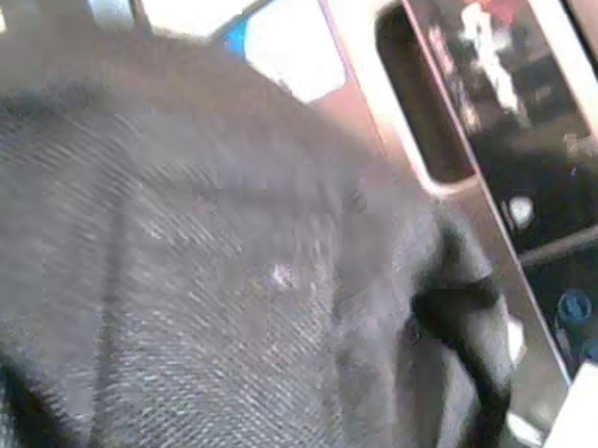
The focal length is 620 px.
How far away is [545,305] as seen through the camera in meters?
0.264

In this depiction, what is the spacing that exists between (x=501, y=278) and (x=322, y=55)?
144 mm

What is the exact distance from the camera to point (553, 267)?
262mm

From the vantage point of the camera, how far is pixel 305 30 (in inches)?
12.58

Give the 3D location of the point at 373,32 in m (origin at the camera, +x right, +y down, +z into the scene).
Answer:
(0.037, -0.096, 0.299)

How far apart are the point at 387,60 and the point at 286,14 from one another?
0.215 feet

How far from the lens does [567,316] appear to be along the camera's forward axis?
0.260 m

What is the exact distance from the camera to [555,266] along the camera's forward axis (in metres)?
0.262

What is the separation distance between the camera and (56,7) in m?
0.267

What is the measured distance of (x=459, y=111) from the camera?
0.280 meters

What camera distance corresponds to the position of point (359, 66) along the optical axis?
0.999 feet

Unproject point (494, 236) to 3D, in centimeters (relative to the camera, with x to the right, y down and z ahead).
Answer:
(8.9, 0.6, 27.5)

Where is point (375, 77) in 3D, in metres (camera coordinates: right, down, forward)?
(0.038, -0.073, 0.301)

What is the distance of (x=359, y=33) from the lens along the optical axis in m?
0.303
